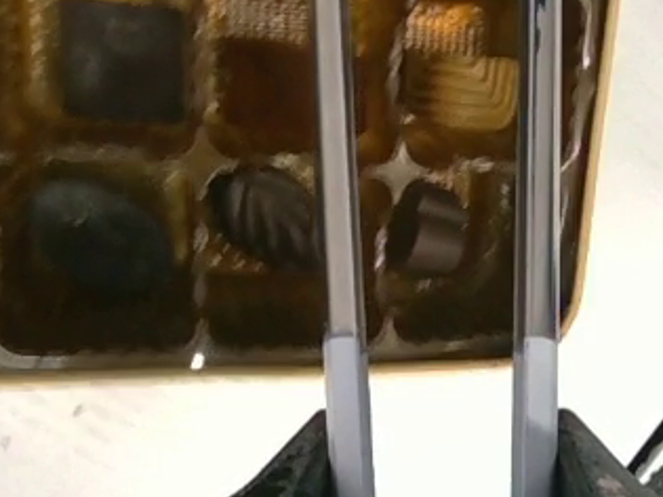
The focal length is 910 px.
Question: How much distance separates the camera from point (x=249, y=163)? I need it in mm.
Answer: 211 mm

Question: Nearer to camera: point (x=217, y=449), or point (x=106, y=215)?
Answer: Point (x=106, y=215)

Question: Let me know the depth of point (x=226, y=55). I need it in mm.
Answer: 207 mm

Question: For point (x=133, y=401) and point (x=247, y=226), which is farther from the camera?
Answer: Point (x=133, y=401)

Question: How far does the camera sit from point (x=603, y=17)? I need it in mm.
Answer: 203 mm

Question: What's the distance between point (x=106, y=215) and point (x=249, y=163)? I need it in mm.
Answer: 33 mm

